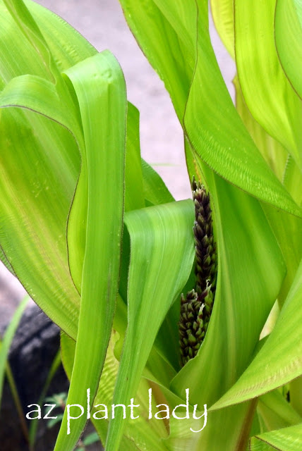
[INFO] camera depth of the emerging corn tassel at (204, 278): 79.3 cm
